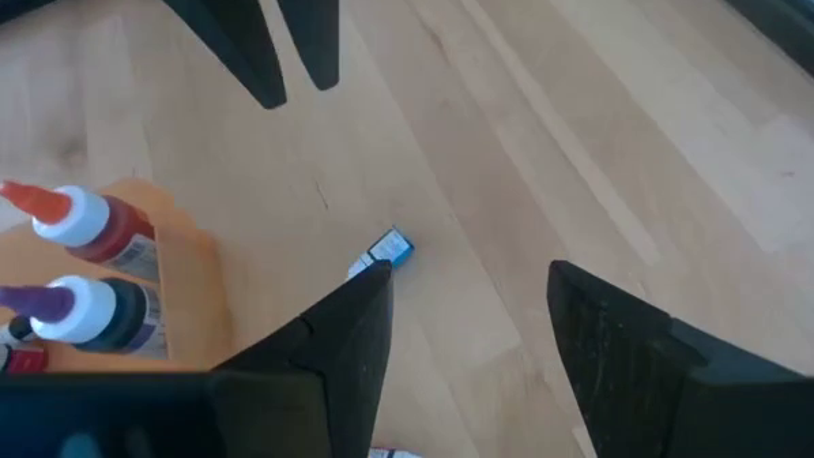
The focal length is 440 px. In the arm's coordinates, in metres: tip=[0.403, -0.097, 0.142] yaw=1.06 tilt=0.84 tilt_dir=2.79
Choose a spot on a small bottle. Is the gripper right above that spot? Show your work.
Small bottle: pixel (89, 221)
Going straight down, the gripper lands at: (505, 368)
Offset right in the image ≈ -0.191 m
Offset up in the image ≈ 0.058 m
Image right, in the arm's axes = (cos(yaw), sin(yaw)) = (cos(1.06), sin(1.06)) = (0.489, 0.872)
Image up, in the arm's axes = (-sin(yaw), cos(yaw)) = (-0.872, 0.489)
Move = offset right × image right + offset up × image up = -0.191 × (0.489, 0.872) + 0.058 × (-0.872, 0.489) = (-0.144, -0.138) m
New position = tip + move = (0.403, -0.097) + (-0.144, -0.138) = (0.259, -0.235) m
Length of the move = √((-0.144)² + (-0.138)²) = 0.199 m
Lined up (within 0.02 m)? 0.199 ≥ 0.02, so no
